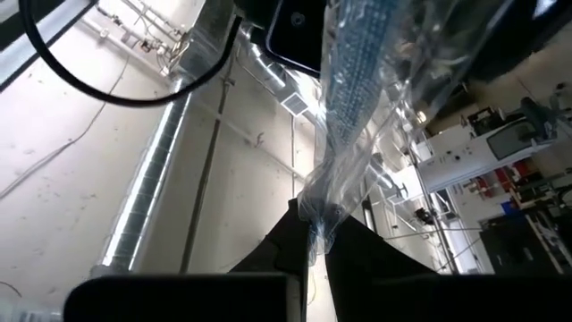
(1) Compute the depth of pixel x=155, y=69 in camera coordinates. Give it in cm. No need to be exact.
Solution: About 239 cm.
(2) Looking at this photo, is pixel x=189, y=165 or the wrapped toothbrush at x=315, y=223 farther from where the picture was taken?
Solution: Pixel x=189, y=165.
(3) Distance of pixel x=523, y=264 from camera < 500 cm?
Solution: Yes.
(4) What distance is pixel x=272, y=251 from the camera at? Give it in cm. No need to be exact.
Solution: About 7 cm.
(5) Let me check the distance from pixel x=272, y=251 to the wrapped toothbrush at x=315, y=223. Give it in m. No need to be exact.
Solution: About 0.03 m.
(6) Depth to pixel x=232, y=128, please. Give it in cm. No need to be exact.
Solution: About 277 cm.
